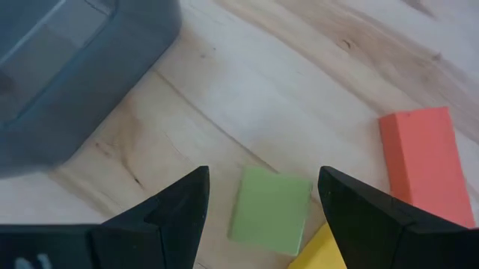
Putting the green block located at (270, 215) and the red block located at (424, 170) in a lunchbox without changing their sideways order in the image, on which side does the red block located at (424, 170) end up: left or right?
Right
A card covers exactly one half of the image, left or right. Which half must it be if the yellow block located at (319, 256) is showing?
Left
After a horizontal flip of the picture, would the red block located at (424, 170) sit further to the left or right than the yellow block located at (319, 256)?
Left
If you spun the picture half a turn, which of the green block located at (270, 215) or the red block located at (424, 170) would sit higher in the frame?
The green block
